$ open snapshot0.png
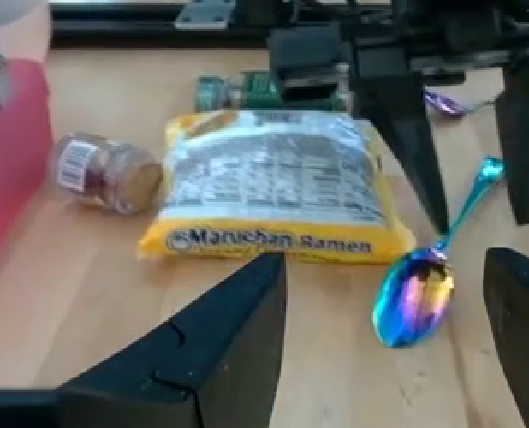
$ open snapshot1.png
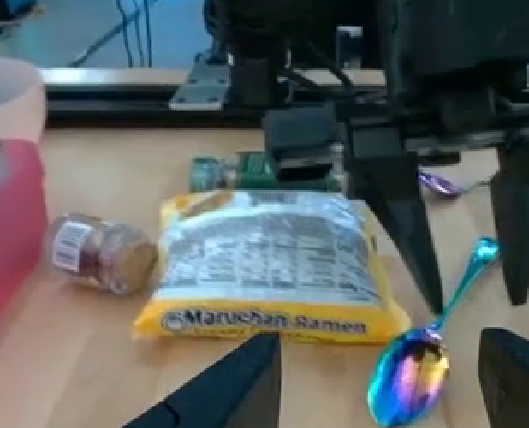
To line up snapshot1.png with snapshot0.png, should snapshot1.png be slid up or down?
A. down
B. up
B
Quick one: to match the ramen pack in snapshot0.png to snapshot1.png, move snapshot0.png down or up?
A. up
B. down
B
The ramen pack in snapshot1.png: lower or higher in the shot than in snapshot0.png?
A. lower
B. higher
A
